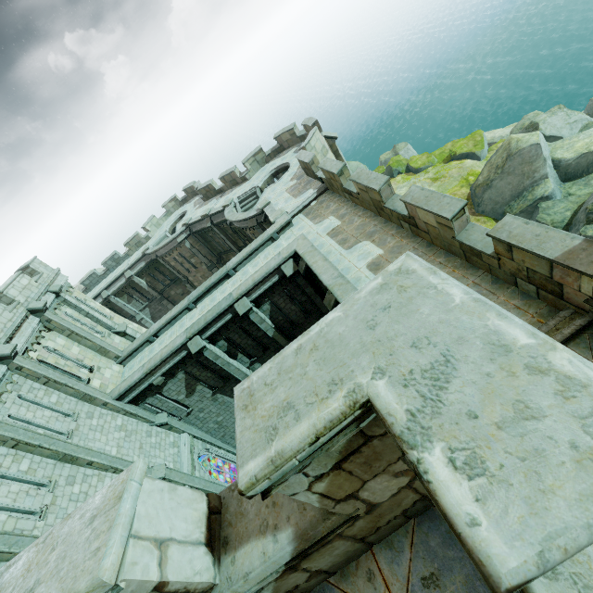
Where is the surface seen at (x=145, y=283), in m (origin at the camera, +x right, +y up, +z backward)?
(-17.54, 1.56, -34.53)

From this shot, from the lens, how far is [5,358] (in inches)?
492

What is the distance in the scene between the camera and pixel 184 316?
1814 cm

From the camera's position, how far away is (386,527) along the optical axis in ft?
6.86

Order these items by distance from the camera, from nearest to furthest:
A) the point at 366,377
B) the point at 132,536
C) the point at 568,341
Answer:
the point at 366,377 < the point at 132,536 < the point at 568,341

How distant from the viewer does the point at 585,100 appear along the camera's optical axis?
41.1 metres

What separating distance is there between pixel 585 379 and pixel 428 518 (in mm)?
1802

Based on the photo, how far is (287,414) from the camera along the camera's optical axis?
139cm

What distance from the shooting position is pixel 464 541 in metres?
0.80

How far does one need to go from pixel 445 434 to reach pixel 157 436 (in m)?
19.4

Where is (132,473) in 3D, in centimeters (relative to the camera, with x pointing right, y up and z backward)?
(-103, -111, -186)

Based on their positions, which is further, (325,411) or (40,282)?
(40,282)

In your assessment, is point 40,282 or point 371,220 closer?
point 371,220

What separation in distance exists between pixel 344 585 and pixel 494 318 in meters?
2.29

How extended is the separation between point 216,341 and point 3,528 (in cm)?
979

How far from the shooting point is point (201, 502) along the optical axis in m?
2.14

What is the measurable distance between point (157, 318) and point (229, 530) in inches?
1533

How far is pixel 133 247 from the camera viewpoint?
35.7 metres

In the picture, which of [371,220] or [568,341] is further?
[371,220]

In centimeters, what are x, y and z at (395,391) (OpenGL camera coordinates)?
(38, -37, -115)

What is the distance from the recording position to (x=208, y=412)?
18812 mm

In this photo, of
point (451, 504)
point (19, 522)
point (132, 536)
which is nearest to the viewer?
point (451, 504)

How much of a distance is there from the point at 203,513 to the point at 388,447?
4.94ft
